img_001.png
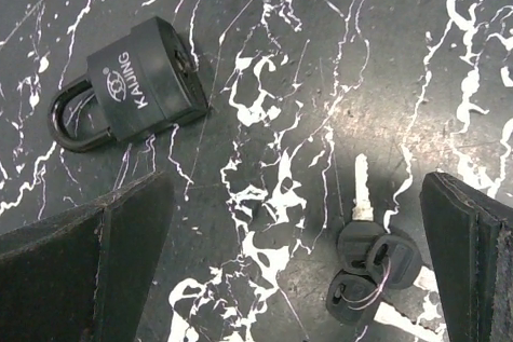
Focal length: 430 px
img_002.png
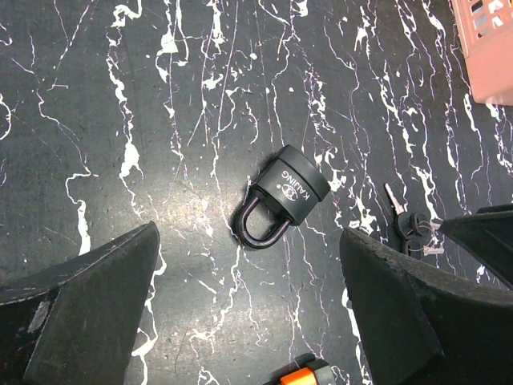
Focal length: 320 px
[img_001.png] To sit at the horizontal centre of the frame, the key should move left.
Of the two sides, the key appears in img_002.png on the right.
